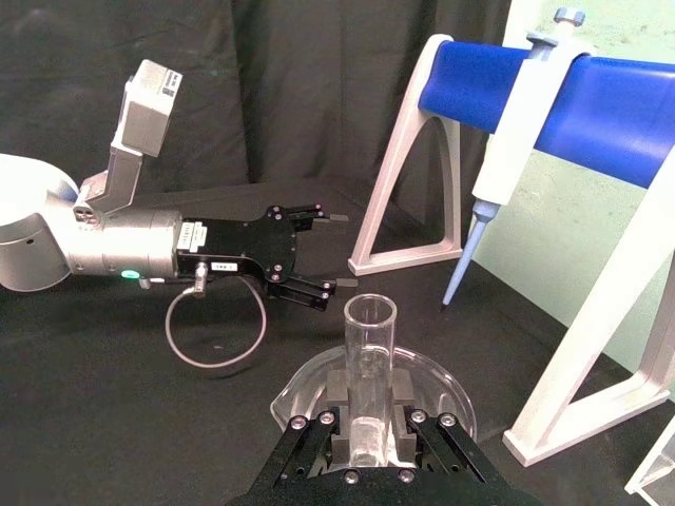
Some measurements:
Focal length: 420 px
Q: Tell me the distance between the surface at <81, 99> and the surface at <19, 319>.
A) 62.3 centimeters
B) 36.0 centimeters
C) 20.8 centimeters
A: B) 36.0 centimeters
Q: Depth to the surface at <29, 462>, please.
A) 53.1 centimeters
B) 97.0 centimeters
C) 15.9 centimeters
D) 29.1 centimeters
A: D) 29.1 centimeters
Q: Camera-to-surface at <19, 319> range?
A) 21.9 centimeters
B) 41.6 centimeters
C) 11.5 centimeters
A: B) 41.6 centimeters
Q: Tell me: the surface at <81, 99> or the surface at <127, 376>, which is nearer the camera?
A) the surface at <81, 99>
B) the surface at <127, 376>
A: B) the surface at <127, 376>
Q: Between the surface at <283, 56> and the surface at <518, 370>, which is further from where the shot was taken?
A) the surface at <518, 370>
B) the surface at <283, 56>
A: B) the surface at <283, 56>
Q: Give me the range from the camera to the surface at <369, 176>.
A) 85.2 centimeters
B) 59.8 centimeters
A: A) 85.2 centimeters
